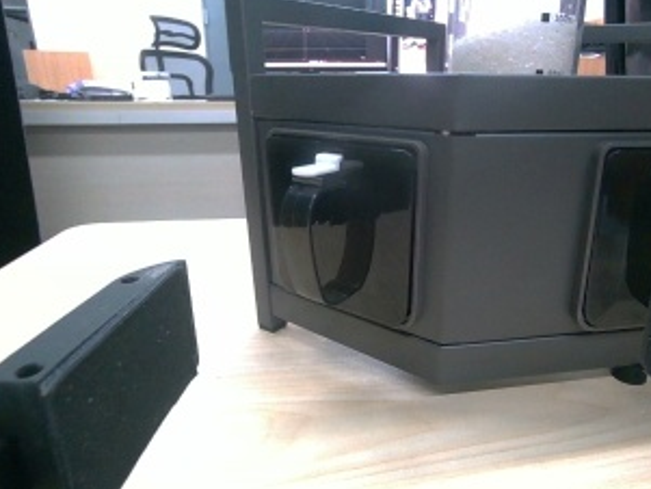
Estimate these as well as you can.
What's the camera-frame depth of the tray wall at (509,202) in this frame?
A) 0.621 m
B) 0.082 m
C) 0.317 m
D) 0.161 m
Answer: D
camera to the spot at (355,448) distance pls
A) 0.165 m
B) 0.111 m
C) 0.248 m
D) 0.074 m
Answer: A
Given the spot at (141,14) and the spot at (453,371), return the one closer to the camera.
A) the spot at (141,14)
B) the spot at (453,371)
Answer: B
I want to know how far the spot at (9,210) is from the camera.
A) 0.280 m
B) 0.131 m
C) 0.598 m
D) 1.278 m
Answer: D
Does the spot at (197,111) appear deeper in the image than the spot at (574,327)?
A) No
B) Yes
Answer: B
